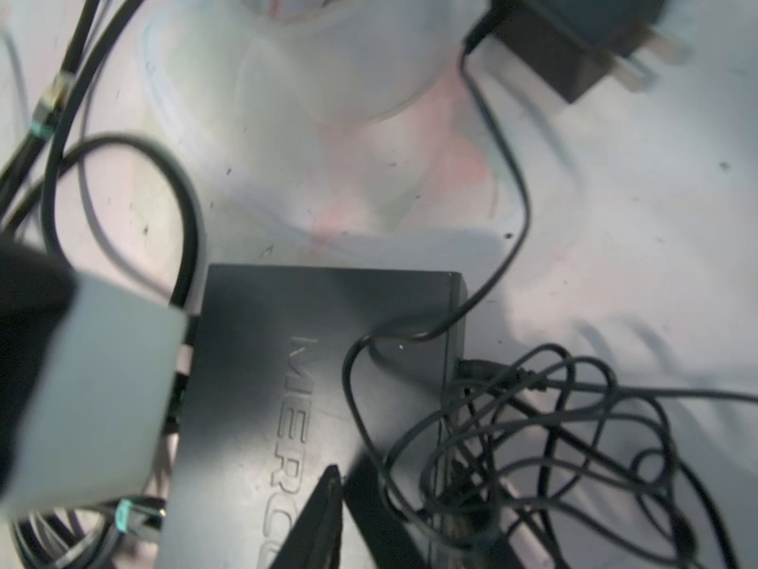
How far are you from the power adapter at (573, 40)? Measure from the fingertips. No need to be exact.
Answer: 14 cm.
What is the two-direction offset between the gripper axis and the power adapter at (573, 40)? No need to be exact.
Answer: Right: 6 cm, then up: 11 cm.
